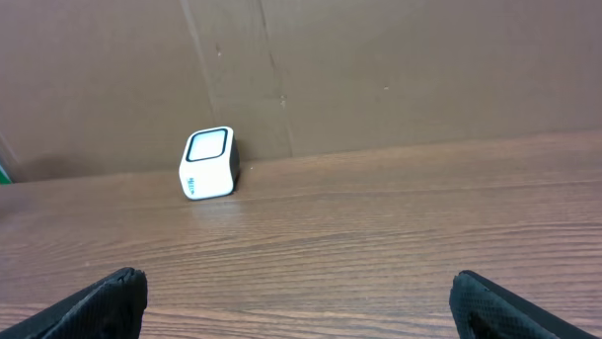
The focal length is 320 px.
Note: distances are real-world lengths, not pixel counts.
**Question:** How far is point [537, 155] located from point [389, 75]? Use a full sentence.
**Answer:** The distance separating point [537, 155] and point [389, 75] is roughly 10.5 inches.

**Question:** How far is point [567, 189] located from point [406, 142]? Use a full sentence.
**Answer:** The distance separating point [567, 189] and point [406, 142] is roughly 10.3 inches.

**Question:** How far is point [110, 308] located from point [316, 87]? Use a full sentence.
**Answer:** The distance separating point [110, 308] and point [316, 87] is roughly 21.9 inches.

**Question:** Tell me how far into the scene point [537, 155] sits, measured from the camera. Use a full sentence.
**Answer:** The distance between the lens and point [537, 155] is 19.5 inches.

